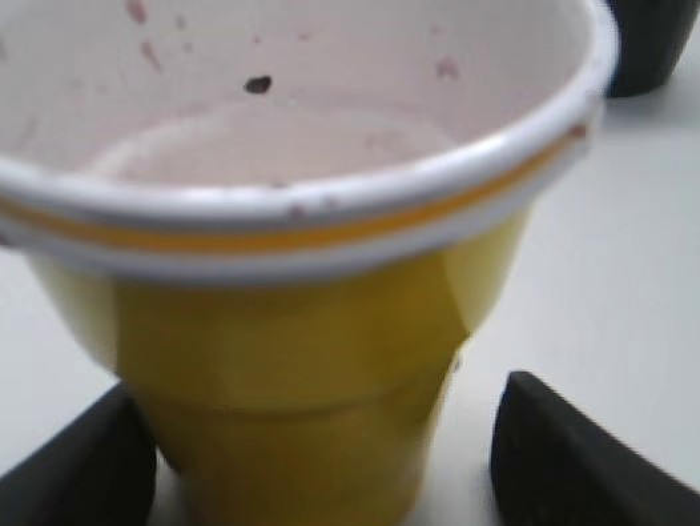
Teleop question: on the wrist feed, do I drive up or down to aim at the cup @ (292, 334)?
up
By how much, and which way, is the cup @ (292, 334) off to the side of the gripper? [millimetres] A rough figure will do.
4 millimetres to the left
